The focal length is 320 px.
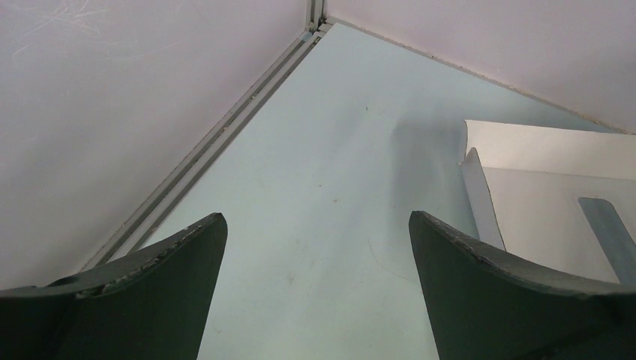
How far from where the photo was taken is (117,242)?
40.9 cm

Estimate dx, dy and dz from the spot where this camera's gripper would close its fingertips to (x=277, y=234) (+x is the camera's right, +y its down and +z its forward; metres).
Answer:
(-0.051, 0.046, 0.242)

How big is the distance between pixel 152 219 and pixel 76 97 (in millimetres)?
175

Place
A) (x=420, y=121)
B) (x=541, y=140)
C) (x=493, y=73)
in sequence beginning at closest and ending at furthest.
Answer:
1. (x=541, y=140)
2. (x=420, y=121)
3. (x=493, y=73)

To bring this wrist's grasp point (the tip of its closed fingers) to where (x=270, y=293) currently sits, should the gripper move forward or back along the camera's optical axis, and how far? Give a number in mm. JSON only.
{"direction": "forward", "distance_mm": 207}

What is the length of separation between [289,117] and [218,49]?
0.446 feet

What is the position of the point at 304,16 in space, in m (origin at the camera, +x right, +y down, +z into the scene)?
(-0.031, -0.322, 0.633)

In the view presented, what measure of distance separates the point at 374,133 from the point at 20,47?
39.3 cm

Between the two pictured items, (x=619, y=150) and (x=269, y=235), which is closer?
(x=269, y=235)

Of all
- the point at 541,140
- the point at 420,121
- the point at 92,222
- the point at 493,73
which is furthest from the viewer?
the point at 493,73

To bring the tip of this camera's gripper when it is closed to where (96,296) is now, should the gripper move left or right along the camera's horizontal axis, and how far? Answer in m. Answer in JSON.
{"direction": "left", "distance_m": 0.043}

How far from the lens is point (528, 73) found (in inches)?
21.48

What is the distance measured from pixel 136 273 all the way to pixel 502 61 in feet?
2.091

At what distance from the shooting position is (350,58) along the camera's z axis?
22.27 inches

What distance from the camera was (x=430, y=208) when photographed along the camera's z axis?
16.79 inches

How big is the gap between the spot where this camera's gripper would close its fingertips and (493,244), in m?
0.244

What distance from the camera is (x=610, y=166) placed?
438 millimetres

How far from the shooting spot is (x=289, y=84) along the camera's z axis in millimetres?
522

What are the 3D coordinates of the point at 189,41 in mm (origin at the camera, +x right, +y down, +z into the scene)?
(-162, -171, 395)

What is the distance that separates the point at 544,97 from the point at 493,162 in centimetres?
23.7

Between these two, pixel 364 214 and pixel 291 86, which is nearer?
pixel 364 214

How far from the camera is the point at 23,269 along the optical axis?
0.329 metres

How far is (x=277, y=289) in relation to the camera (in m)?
0.358

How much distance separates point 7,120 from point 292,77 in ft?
1.187

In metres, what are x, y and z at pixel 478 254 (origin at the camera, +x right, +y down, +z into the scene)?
(0.045, 0.021, 0.092)

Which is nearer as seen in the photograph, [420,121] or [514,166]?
[514,166]

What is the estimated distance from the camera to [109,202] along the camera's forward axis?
1.280ft
